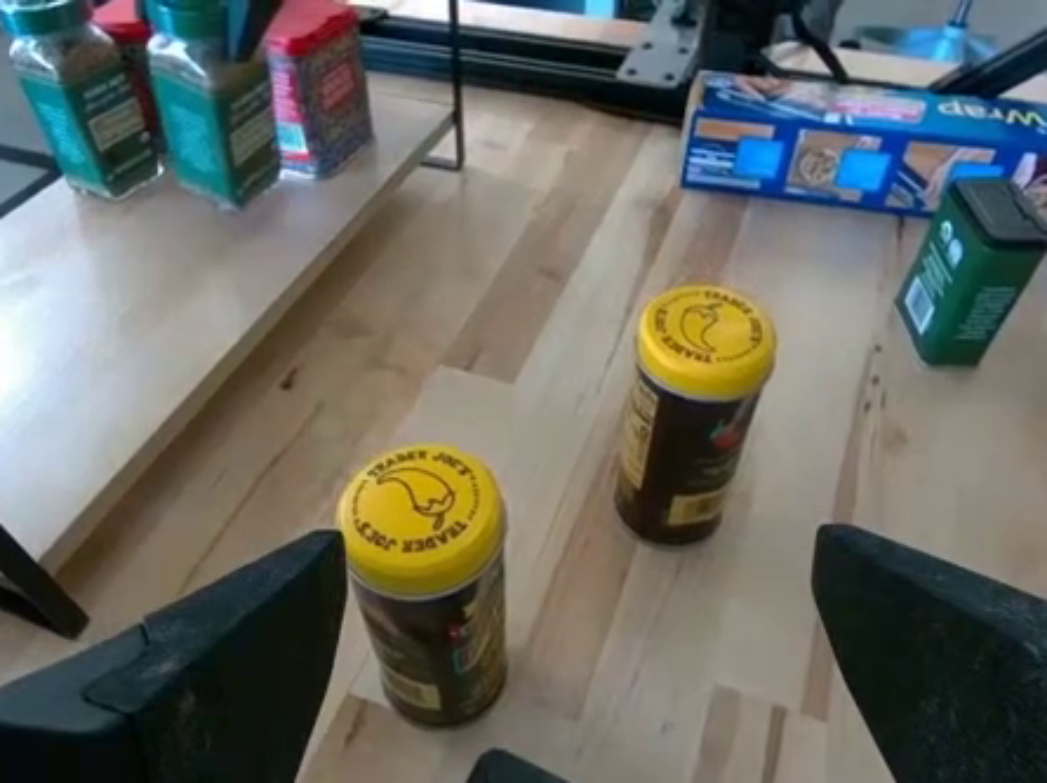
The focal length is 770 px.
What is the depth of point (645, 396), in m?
0.282
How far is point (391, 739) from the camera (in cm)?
28.3
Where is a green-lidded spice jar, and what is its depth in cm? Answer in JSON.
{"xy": [64, 55], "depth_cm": 38.8}
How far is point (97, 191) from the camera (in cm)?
44.2
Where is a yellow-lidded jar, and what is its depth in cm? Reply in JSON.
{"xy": [419, 518], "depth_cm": 21.5}
